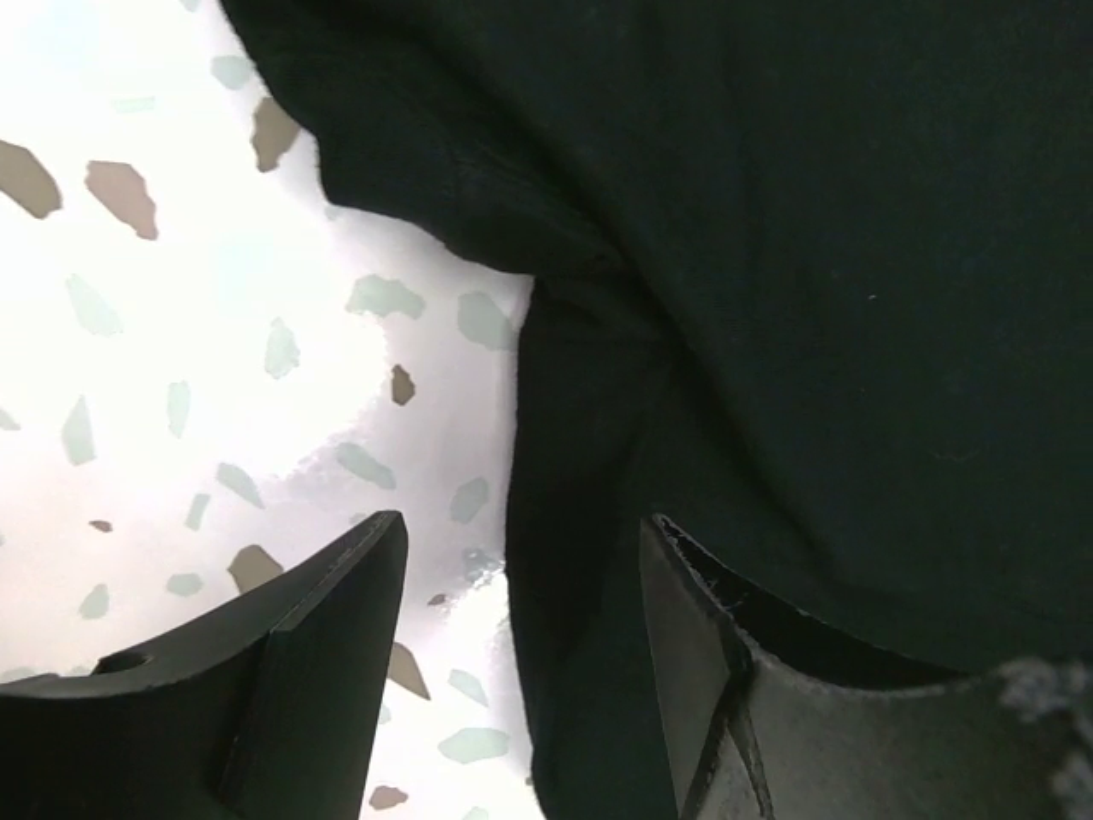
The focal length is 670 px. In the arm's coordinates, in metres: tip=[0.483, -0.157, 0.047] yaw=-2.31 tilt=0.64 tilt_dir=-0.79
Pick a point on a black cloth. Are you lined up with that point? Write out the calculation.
Black cloth: pixel (798, 222)
Going straight down, the gripper lands at: (521, 483)
Error right in the picture: about 0.072 m
Error up in the picture: about 0.068 m
Picture right, in the arm's axes = (cos(yaw), sin(yaw)) = (cos(-2.31), sin(-2.31)) = (-0.674, -0.739)
Picture up, in the arm's axes = (-sin(yaw), cos(yaw)) = (0.739, -0.674)
Move = error right * picture right + error up * picture up = 0.072 * (-0.674, -0.739) + 0.068 * (0.739, -0.674) = (0.002, -0.099) m
Goal = tip + move = (0.483, -0.157) + (0.002, -0.099) = (0.485, -0.256) m
Distance to move = sqrt(0.002^2 + (-0.099)^2) = 0.099 m
Lined up (within 0.02 m)? 0.099 >= 0.02, so no
